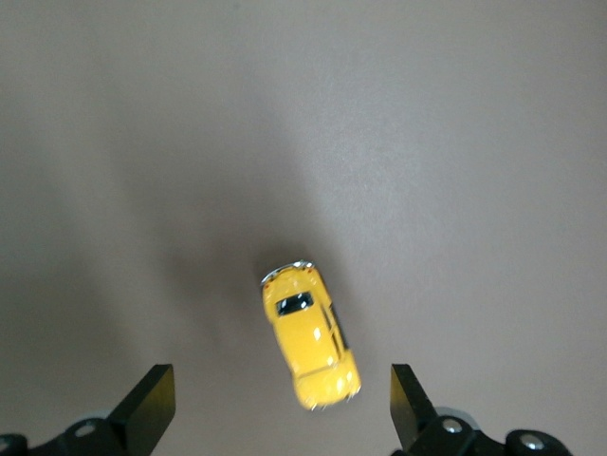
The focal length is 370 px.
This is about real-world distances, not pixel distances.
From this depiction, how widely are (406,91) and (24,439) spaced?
271 mm

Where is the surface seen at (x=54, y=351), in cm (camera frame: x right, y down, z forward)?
(-19.7, 9.3, 28.5)

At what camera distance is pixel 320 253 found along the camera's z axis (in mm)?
277

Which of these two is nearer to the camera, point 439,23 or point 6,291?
point 439,23

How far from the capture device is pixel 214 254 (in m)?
0.277

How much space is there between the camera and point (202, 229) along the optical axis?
0.275 meters

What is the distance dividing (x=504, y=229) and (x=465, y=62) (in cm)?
12.5

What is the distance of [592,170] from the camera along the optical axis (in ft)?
0.881

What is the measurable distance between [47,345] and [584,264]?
1.374 feet

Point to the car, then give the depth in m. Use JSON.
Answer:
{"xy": [309, 334], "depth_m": 0.247}

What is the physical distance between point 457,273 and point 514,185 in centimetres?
7.7

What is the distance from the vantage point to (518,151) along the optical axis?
267 mm

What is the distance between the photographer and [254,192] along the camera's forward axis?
27.1cm

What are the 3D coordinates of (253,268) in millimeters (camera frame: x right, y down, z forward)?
(-40, 27, 278)

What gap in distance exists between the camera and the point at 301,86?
0.861 ft

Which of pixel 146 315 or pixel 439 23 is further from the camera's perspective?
pixel 146 315

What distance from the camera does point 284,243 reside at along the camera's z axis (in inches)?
10.87
